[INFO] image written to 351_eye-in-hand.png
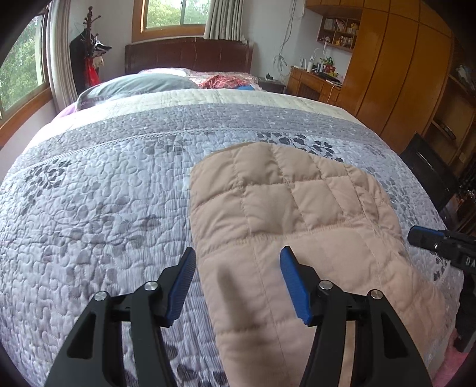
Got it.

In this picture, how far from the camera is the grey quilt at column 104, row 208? 20.4 cm
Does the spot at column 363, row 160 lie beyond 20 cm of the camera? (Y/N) Y
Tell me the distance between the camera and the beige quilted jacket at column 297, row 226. 13.8 cm
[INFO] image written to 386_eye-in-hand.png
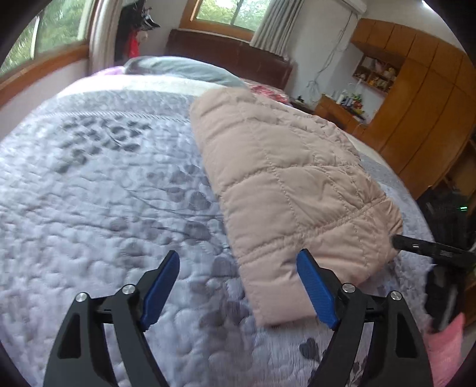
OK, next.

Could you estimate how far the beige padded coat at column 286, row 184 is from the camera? 13.3 cm
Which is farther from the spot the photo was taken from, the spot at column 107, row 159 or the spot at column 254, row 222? the spot at column 107, row 159
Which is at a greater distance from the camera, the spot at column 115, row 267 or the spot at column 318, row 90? the spot at column 318, row 90
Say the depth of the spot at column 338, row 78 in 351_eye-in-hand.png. 196.4 cm
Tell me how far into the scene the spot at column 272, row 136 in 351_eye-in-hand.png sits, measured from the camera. 36.8 cm
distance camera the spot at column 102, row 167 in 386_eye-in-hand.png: 17.4 cm
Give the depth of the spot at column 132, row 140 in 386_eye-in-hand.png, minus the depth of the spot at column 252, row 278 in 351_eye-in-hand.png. 10.6 cm
